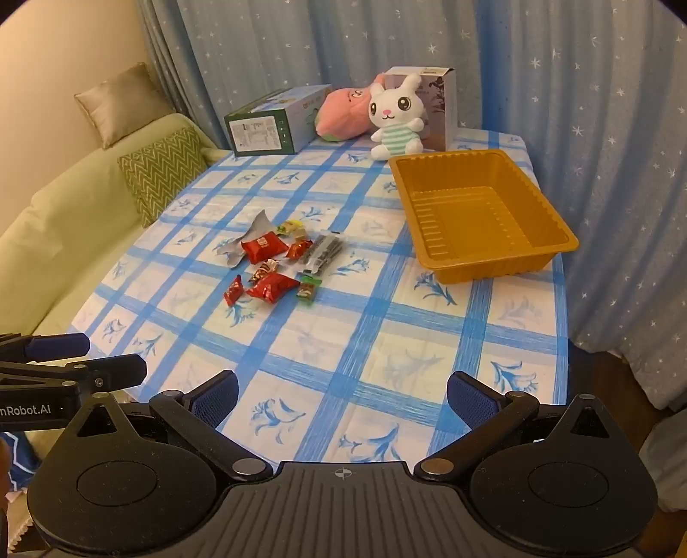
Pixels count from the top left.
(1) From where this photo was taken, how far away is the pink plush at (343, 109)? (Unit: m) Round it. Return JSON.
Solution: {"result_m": 0.68}
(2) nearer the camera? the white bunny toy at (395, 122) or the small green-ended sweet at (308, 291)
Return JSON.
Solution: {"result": "small green-ended sweet"}
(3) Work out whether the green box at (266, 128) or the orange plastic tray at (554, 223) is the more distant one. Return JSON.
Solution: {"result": "green box"}
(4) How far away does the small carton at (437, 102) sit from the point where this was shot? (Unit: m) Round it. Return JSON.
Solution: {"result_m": 0.57}
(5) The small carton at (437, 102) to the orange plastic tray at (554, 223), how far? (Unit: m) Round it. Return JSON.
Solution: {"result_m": 0.39}
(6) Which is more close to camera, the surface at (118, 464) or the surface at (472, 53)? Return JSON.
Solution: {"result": "surface at (118, 464)"}
